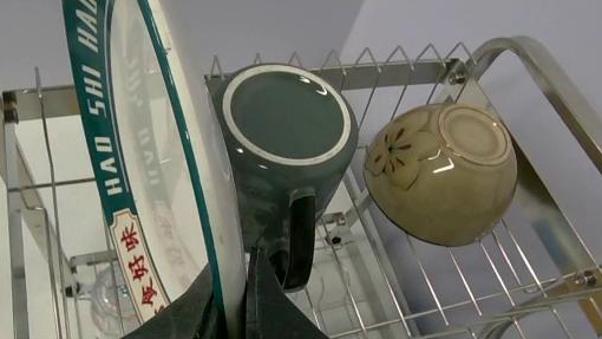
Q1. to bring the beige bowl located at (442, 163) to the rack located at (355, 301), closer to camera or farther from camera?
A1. farther

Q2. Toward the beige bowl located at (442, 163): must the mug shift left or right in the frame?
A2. right

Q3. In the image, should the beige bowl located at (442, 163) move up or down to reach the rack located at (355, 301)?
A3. down

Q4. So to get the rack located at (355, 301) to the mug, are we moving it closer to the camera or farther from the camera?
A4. closer

